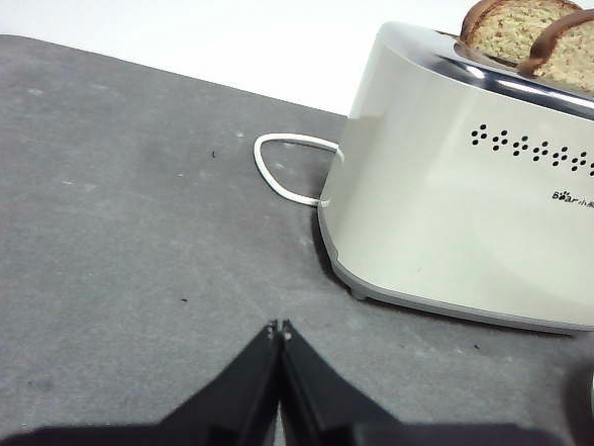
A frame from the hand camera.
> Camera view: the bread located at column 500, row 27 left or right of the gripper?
Right
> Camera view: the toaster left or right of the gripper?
Right
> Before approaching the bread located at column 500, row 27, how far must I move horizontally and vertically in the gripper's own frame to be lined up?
Right 16.0 cm, up 10.0 cm
